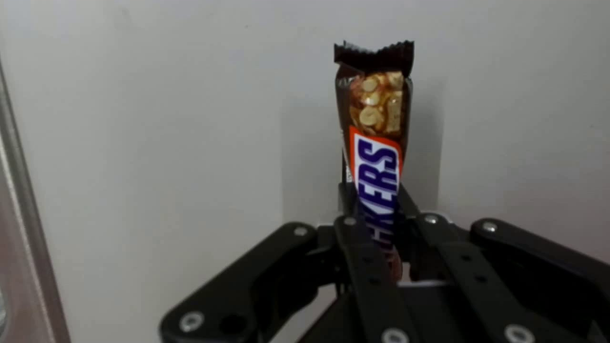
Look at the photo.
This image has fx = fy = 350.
### Can you see whether the chocolate bar or the surface at <45, 307> is farther from the camera? Don't guess: give "absent" if it isn't shown.
The surface at <45, 307> is further away.

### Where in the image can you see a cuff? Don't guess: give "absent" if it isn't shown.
absent

